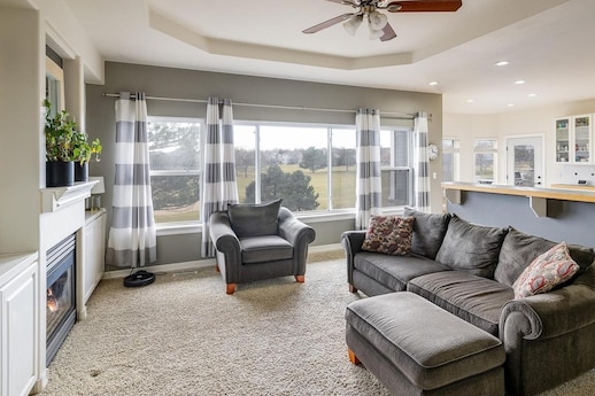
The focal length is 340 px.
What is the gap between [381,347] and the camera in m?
1.92

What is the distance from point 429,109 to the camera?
5.89 m

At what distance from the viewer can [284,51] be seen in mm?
4229

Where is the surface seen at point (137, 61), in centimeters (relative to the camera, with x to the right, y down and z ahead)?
(-194, -168, 428)

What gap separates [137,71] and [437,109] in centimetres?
476

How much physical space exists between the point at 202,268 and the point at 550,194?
4.15 metres

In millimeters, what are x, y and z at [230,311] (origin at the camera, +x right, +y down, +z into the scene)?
(-618, 1060, 3327)

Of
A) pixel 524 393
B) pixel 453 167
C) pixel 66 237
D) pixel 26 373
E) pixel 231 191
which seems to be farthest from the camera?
pixel 453 167

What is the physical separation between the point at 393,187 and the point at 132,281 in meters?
4.13

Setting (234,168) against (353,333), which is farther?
(234,168)

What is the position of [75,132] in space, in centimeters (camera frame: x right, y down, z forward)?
(-164, -49, 266)

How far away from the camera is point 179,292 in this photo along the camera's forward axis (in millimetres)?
3875

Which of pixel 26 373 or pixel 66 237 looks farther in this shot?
pixel 66 237

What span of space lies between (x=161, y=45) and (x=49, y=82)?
121 cm

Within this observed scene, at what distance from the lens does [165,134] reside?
464 cm

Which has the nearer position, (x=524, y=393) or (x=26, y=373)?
(x=524, y=393)

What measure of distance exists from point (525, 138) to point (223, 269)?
7.41 metres

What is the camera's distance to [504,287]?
2436mm

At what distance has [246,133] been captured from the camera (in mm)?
5011

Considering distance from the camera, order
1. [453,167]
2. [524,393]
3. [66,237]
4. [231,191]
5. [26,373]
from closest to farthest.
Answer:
1. [524,393]
2. [26,373]
3. [66,237]
4. [231,191]
5. [453,167]

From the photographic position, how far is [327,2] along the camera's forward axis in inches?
118

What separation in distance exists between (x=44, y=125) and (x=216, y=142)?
7.64ft

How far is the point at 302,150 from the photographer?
5.34 meters
